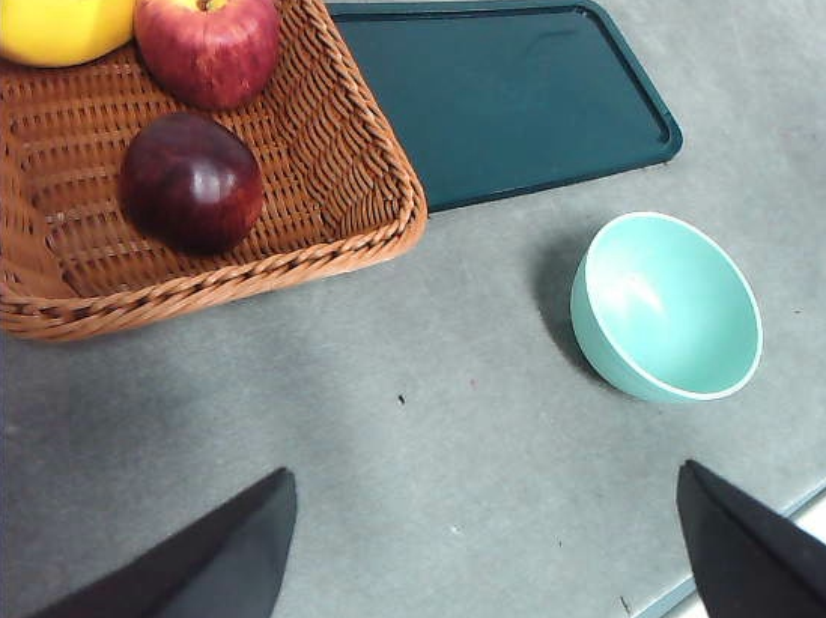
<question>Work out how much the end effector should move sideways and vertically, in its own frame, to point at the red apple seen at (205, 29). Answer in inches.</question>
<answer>5.3 to the left, 3.4 up</answer>
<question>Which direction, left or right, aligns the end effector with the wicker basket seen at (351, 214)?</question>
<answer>left</answer>
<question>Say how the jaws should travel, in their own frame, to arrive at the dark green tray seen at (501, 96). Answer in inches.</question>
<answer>0.3 to the right, 1.9 up, 16.1 forward</answer>
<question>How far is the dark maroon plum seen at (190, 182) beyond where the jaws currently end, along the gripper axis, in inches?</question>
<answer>7.6</answer>
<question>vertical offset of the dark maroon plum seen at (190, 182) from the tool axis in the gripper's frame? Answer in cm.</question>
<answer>2.3 up</answer>
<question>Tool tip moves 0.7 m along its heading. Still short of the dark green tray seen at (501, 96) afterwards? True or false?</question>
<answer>false</answer>
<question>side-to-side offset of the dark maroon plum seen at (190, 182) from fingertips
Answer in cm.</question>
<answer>13.0 to the left</answer>
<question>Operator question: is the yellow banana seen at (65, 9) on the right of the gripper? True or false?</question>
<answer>false</answer>
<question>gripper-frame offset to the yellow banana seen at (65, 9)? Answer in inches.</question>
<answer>7.8 to the left, 3.7 up, 9.6 forward</answer>
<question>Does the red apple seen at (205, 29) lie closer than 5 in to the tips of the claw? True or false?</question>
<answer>false</answer>
